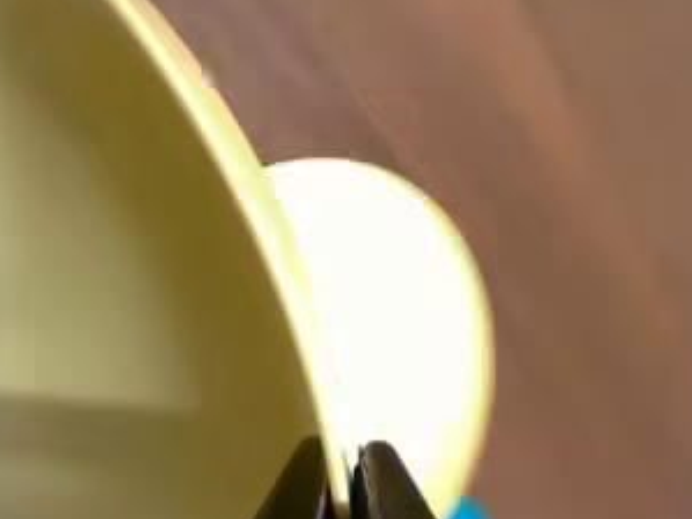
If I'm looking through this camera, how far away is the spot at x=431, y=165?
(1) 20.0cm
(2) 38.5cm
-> (2) 38.5cm
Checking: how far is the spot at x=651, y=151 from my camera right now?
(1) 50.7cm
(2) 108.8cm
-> (1) 50.7cm
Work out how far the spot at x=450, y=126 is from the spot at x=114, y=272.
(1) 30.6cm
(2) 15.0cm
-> (1) 30.6cm
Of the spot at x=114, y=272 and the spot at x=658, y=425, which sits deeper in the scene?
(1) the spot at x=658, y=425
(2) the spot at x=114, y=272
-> (1) the spot at x=658, y=425
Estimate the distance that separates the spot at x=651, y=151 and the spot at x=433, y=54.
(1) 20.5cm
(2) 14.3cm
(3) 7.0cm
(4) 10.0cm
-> (1) 20.5cm
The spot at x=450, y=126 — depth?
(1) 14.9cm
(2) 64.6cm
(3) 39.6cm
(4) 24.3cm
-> (3) 39.6cm
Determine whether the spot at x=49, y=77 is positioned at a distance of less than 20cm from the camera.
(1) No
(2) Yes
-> (2) Yes
